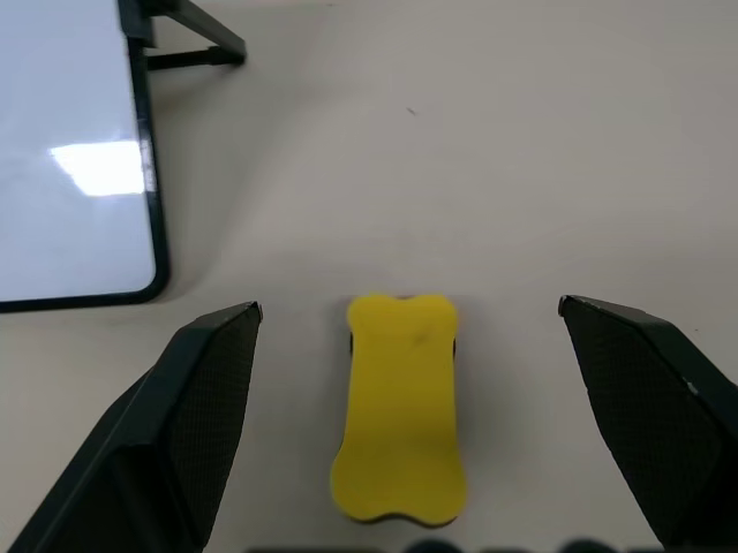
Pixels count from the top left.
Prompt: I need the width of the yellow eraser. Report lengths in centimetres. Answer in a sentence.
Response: It's about 3.0cm across.

